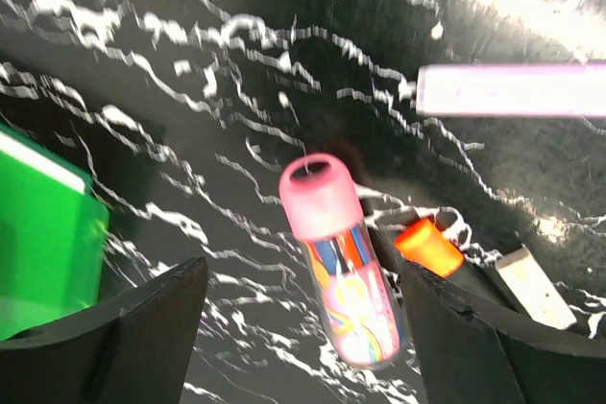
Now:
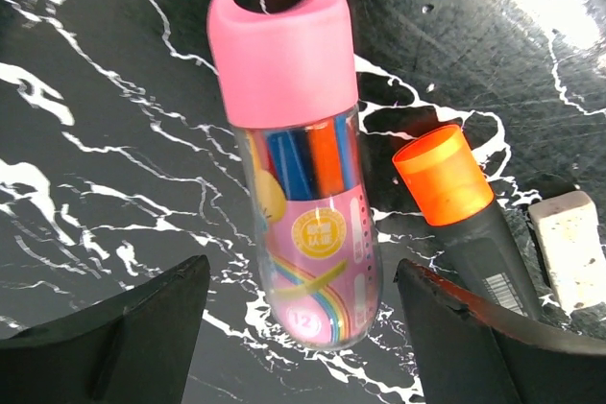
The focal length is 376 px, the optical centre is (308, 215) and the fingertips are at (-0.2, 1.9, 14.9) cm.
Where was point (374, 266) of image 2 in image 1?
[391, 311]
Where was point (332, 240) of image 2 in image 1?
[360, 296]
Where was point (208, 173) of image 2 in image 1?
[286, 260]
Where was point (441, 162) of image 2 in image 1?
[422, 243]
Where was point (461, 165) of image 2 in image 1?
[434, 243]
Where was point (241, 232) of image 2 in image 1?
[310, 296]
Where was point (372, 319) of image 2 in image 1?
[401, 349]
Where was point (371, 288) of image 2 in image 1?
[392, 325]
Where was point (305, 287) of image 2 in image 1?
[350, 327]
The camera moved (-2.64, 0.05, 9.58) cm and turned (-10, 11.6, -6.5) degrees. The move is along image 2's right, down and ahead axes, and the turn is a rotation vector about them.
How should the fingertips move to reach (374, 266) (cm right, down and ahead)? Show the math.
Same point in image 1: (391, 311)
Lens distortion: small
Without the rotation = (391, 311) rotated by (10, -11.6, 6.5) degrees = (305, 246)
Disparity in x = 305 − 374 = -69 px
Pixels from centre = 305 − 308 = -3 px
Depth = (focal length × move right − pixels from centre × move ahead) / disparity = (376 × (-2.64) − (-3) × 9.58) / (-69) = (-992.64 − (-28.74)) / (-69) = -963.9 / (-69) = 14.0 cm
Right of the camera = (x − centre x) × depth / focal length = (374 − 308) × 14.0 / 376 = 2.5 cm
Down from the camera = (y − centre y) × depth / focal length = (266 − 215) × 14.0 / 376 = 1.9 cm
From the fingertips = (right, down, depth) − fingertips = (2.5, 1.9, 14.0) − (-0.2, 1.9, 14.9) = (2.7, 0.0, -0.9) cm
Between the fingers? maybe
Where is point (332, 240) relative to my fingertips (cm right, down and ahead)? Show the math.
Same point in image 1: (360, 296)
Lens distortion: small
Without the rotation = (360, 296) rotated by (10, -11.6, 6.5) degrees = (278, 230)
Disparity in x = 278 − 332 = -54 px
Pixels from centre = 278 − 308 = -30 px
Depth = (focal length × move right − pixels from centre × move ahead) / disparity = (376 × (-2.64) − (-30) × 9.58) / (-54) = (-992.64 − (-287.4)) / (-54) = -705.24 / (-54) = 13.1 cm
Right of the camera = (x − centre x) × depth / focal length = (332 − 308) × 13.1 / 376 = 0.8 cm
Down from the camera = (y − centre y) × depth / focal length = (240 − 215) × 13.1 / 376 = 0.9 cm
From the fingertips = (right, down, depth) − fingertips = (0.8, 0.9, 13.1) − (-0.2, 1.9, 14.9) = (1.0, -1.0, -1.8) cm
Between the fingers? no
